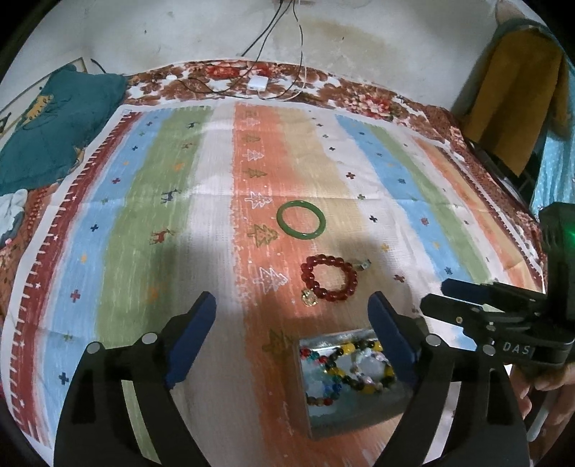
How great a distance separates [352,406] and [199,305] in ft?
0.676

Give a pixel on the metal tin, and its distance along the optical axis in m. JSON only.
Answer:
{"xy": [350, 413], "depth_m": 0.177}

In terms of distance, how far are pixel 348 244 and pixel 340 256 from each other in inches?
1.05

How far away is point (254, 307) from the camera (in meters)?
0.237

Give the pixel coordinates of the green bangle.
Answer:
[301, 224]

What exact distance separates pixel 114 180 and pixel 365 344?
1.593 ft

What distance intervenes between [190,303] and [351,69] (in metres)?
1.126

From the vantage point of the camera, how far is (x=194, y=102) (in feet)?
1.777

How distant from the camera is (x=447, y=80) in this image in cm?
79.9

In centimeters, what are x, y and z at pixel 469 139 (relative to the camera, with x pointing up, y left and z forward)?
(55.0, -99.8, 84.3)

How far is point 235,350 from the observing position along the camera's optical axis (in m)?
0.202

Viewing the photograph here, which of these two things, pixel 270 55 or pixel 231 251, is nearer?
pixel 231 251

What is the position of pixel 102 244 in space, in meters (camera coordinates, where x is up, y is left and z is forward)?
(-0.011, 0.271, 0.232)

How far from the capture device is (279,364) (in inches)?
8.03

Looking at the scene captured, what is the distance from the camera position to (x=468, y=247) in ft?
1.284

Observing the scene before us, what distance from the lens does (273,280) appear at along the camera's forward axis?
0.865 feet

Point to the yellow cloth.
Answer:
[517, 97]

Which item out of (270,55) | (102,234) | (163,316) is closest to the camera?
(163,316)

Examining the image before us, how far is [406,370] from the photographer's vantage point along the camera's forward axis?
0.211 feet

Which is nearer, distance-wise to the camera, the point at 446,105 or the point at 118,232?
the point at 118,232

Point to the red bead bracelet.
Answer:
(330, 277)
